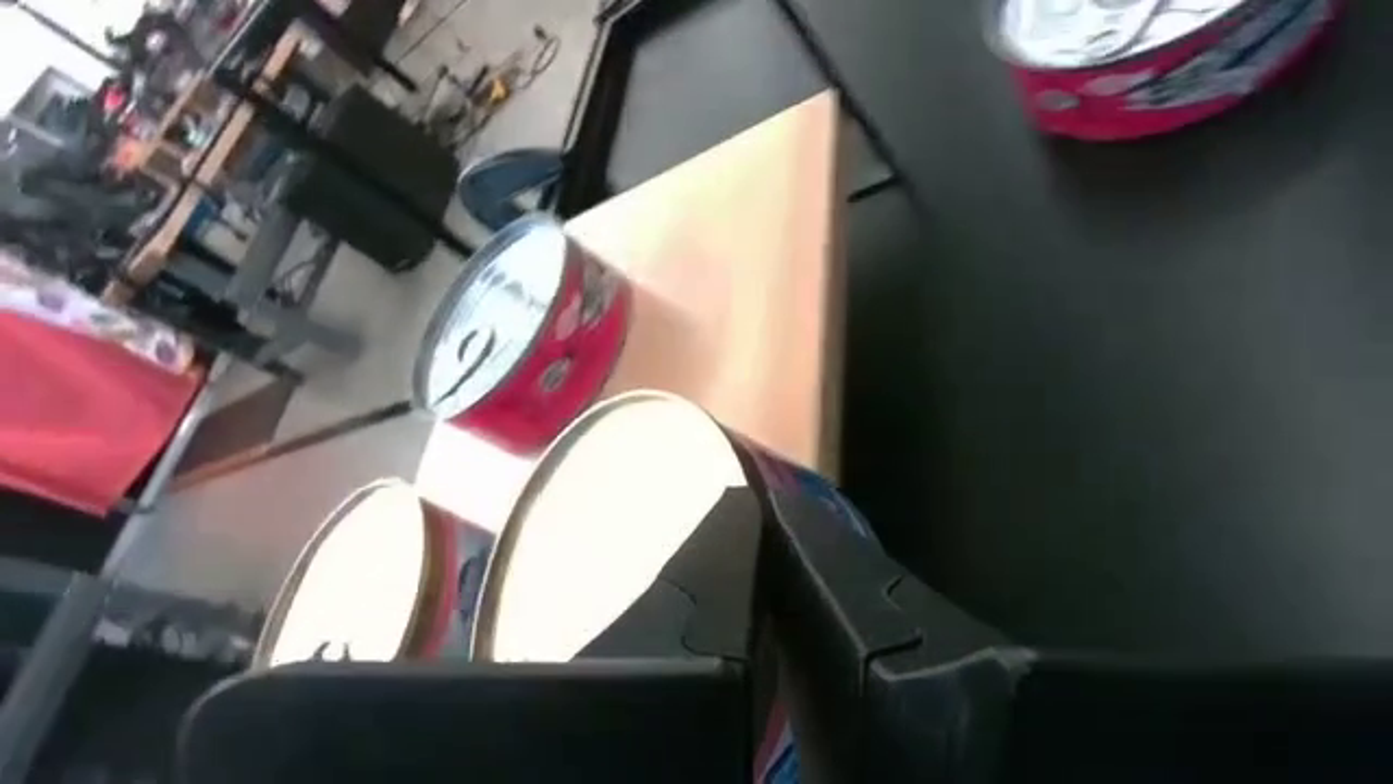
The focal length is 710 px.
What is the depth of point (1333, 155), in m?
0.174
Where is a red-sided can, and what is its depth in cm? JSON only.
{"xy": [375, 602], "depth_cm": 19.6}
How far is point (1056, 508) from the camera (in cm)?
17.7
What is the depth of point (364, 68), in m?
3.891
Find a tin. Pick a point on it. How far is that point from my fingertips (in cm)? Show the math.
Where the fingertips would meet: at (767, 523), depth: about 11.0 cm
Tin: at (529, 325), depth: about 23.4 cm
Forward = object depth - fingertip depth = 23.4 - 11.0 = 12.4 cm
Right of the fingertips: about -6.7 cm
Down from the fingertips: about -4.4 cm
Straight-line distance = sqrt(forward^2 + right^2 + down^2) = sqrt(12.4^2 + (-6.7)^2 + (-4.4)^2) = 14.8 cm
